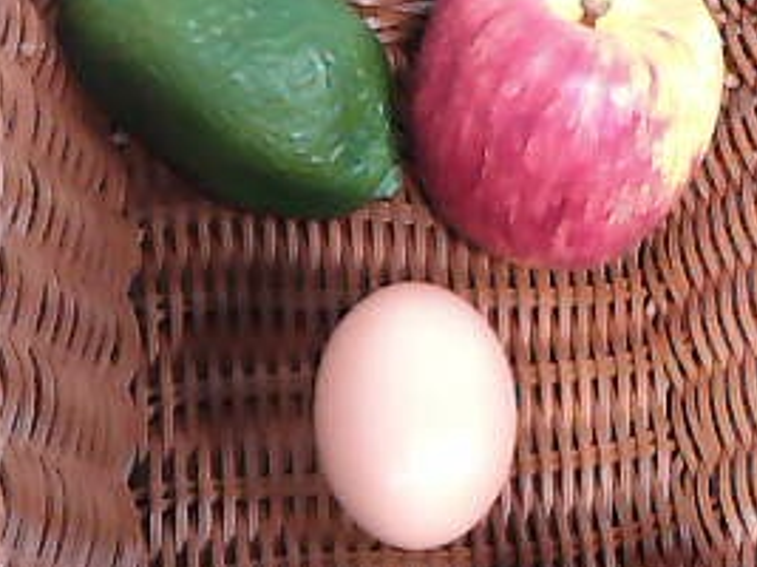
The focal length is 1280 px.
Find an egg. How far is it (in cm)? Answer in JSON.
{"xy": [412, 381], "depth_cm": 26.7}
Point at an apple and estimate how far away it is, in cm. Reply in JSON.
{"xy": [568, 63], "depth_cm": 26.8}
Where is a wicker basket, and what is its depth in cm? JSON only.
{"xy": [129, 330], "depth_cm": 29.1}
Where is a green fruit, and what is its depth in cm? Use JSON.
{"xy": [205, 35], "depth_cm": 26.9}
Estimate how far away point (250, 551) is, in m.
0.288
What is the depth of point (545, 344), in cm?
32.3
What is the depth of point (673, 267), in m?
0.332
